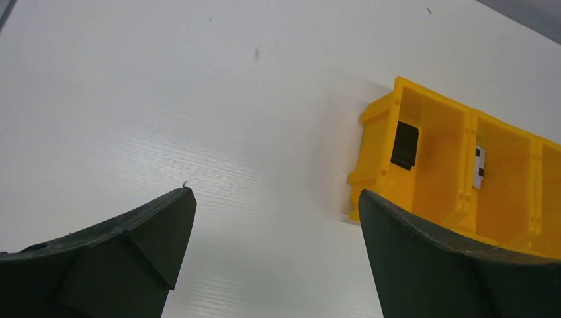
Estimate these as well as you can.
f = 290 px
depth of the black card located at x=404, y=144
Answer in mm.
416 mm.
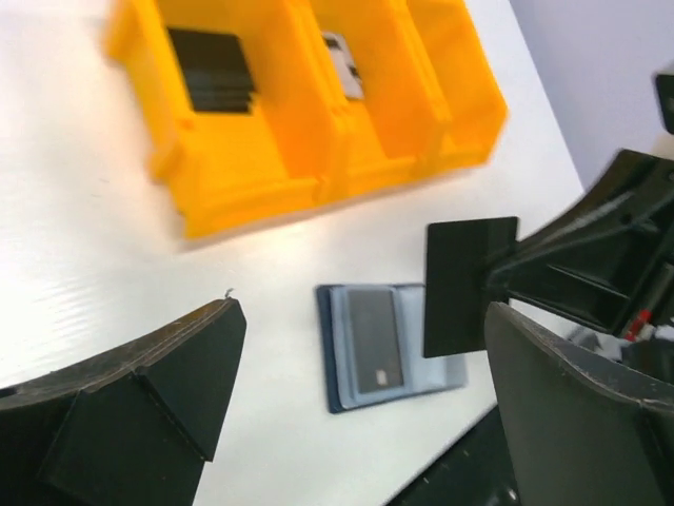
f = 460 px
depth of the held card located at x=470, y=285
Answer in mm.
252 mm.
